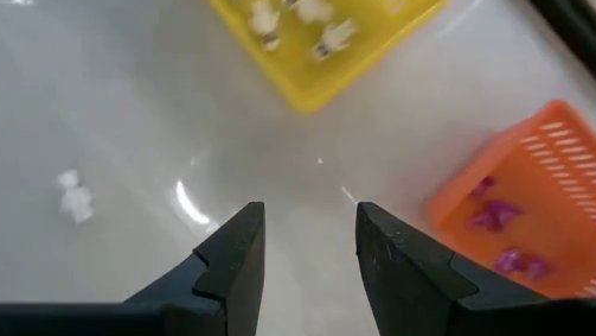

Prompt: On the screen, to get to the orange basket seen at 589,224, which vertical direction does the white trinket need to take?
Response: down

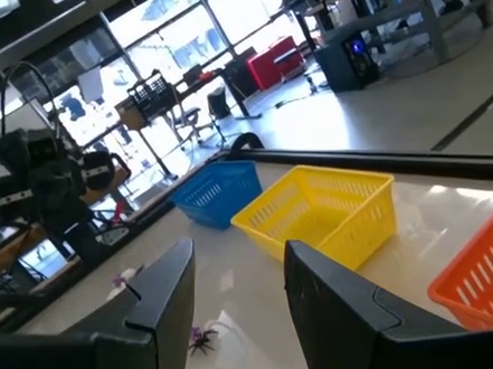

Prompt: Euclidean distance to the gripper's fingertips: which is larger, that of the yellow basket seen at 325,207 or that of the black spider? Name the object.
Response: the yellow basket

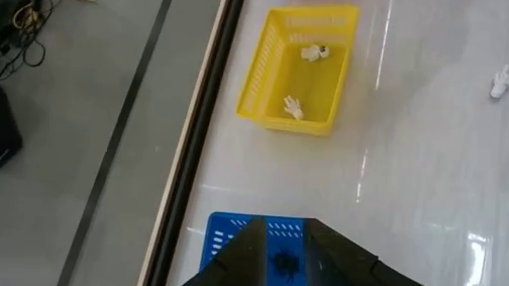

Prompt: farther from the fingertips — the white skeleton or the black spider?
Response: the white skeleton

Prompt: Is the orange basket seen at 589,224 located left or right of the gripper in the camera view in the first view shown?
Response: right

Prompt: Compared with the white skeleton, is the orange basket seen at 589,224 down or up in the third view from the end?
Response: down

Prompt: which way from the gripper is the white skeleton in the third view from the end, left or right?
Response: left

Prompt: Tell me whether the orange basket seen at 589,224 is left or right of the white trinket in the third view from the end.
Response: right

